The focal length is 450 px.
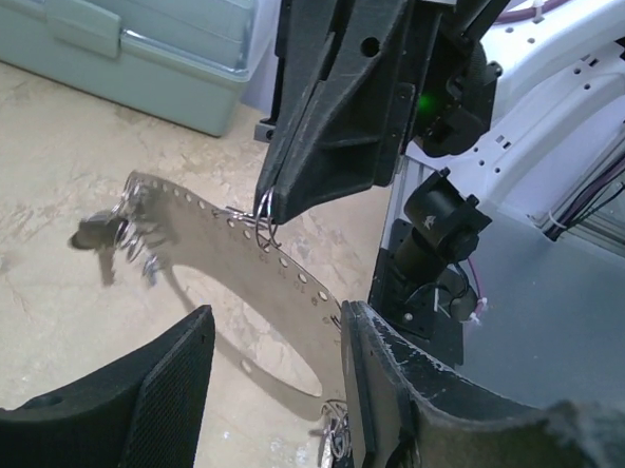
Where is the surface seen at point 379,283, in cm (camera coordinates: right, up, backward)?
(8.4, -6.2, -57.2)

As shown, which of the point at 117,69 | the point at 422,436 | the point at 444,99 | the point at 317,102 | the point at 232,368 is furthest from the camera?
the point at 117,69

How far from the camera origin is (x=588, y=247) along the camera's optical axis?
827 mm

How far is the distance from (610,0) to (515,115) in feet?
0.422

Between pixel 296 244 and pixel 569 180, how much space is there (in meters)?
0.505

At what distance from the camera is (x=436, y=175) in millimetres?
505

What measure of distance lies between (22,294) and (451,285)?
0.493m

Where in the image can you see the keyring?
(212, 247)

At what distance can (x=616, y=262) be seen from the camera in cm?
82.0

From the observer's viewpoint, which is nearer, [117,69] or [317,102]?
[317,102]

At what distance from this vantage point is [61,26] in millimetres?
561

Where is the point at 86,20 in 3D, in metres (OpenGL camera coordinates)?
(-0.278, 0.262, -0.549)

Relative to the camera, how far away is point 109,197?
0.524 metres

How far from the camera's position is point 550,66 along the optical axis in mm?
353

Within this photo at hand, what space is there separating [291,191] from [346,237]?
1.532 feet

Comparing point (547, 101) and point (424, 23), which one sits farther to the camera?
point (547, 101)

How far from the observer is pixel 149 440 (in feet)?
0.263

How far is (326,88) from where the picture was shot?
0.569 feet
